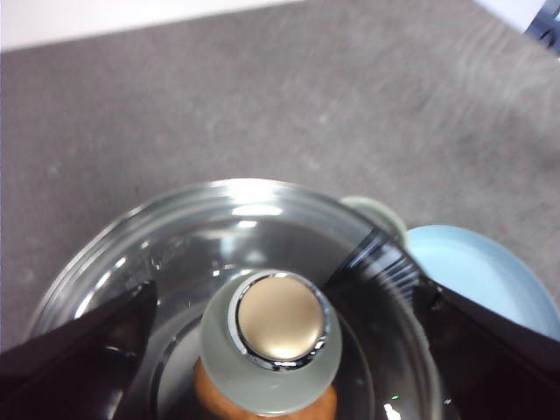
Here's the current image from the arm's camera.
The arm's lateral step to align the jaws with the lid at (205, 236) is 2.3 inches to the left.
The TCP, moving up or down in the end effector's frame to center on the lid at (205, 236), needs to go 1.7 inches down.
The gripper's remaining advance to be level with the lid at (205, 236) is 5.5 inches.
